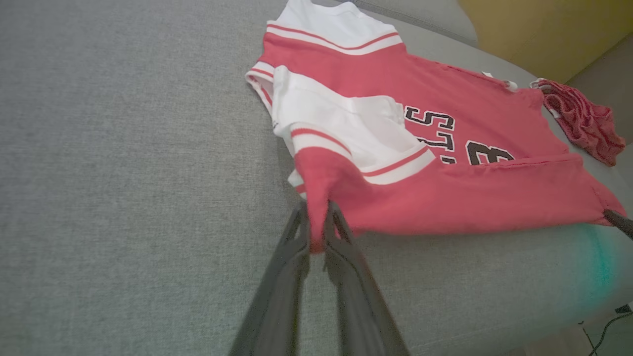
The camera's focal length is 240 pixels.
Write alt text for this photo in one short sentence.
A gripper pinches part of a red and white garment lying on a grey fabric surface.
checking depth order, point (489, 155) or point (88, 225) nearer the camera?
Point (88, 225)
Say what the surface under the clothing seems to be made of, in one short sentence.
It seems to be covered in a grey woven fabric.
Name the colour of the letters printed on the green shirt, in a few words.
The shirt is red; its letters are black.
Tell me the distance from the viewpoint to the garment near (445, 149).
Approx. 23.7 cm
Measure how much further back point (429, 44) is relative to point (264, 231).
Approx. 20.6 cm
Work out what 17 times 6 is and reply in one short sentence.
17 times 6 is 102.
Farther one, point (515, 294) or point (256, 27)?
Point (256, 27)
